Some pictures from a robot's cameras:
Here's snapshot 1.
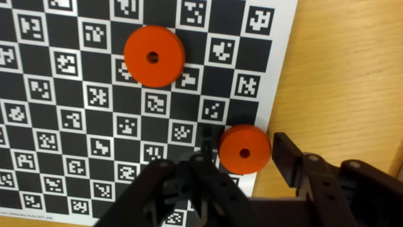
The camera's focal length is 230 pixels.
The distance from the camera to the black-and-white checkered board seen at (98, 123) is 0.166 metres.
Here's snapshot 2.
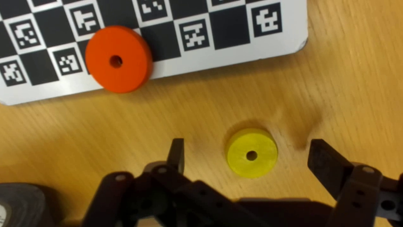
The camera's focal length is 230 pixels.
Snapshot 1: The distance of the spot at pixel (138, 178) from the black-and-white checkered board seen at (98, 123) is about 0.079 metres.
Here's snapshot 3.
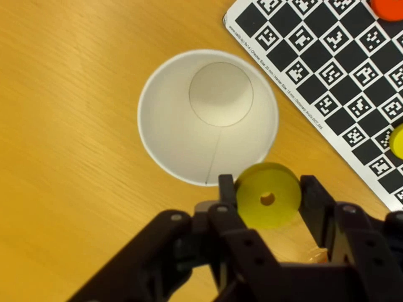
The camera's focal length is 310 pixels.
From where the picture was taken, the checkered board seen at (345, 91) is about 0.267 metres away.
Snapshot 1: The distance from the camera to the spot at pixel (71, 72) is 0.154 metres.
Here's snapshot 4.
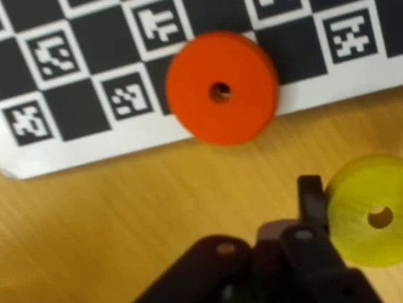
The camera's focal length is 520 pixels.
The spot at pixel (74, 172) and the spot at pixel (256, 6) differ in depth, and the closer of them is the spot at pixel (256, 6).
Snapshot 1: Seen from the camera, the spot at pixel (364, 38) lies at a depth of 0.157 metres.
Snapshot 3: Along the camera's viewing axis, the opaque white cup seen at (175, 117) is 0.247 metres out.
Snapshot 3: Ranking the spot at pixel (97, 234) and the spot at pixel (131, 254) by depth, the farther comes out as the spot at pixel (97, 234).
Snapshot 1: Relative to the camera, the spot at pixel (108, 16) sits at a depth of 0.140 metres.
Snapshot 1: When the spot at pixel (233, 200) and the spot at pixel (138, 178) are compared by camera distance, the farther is the spot at pixel (138, 178).
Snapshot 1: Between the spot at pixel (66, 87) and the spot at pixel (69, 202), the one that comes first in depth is the spot at pixel (66, 87).
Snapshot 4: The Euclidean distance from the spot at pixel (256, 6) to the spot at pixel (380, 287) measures 0.126 metres.
